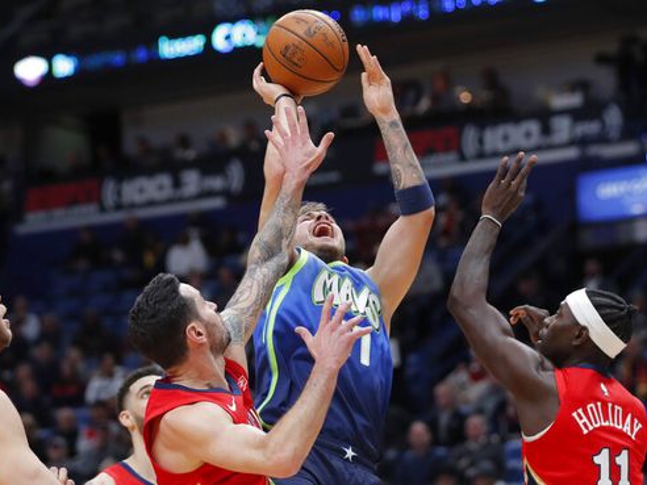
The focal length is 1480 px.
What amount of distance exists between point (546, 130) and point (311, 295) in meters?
13.6

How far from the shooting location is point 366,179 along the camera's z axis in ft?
65.9

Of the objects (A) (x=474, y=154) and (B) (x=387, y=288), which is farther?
(A) (x=474, y=154)

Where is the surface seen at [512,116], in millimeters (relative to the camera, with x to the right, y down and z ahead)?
(2439, -1632, 19241)

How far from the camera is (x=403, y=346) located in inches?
641

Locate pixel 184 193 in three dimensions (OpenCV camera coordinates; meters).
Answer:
(-2.02, -0.71, 21.55)

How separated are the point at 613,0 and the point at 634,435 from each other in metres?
14.1

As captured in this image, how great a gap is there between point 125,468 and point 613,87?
15415 mm

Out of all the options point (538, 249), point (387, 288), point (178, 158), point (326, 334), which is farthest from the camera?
point (178, 158)

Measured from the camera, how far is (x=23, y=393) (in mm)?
16808

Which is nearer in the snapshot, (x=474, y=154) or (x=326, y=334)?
(x=326, y=334)

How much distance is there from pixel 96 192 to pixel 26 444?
17.8 metres

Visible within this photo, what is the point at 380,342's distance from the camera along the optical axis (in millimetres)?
5930

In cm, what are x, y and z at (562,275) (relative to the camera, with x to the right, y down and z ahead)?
(286, 39, 1785)

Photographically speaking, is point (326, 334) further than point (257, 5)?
No

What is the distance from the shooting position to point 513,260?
18.3 metres

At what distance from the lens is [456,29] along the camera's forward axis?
2098 centimetres

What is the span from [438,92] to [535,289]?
521 centimetres

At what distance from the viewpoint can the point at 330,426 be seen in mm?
5671

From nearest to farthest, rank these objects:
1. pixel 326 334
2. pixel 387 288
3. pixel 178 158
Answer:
pixel 326 334 < pixel 387 288 < pixel 178 158

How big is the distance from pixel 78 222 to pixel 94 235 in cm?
98

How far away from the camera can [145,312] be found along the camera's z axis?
4760 mm

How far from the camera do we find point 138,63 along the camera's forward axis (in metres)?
20.8
